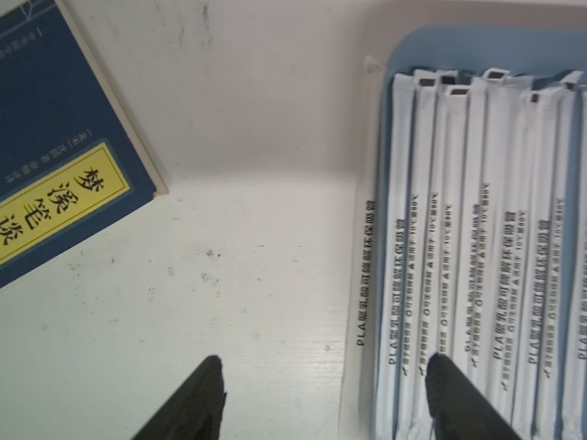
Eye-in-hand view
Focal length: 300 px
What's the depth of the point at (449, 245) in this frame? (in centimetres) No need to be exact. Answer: 19 centimetres
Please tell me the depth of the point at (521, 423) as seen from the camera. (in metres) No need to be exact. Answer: 0.19 metres
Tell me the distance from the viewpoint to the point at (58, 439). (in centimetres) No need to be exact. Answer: 23 centimetres
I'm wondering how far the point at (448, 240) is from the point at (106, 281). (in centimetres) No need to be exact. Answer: 22 centimetres
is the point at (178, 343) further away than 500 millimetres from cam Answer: no
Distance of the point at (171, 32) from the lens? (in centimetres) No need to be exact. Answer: 19 centimetres
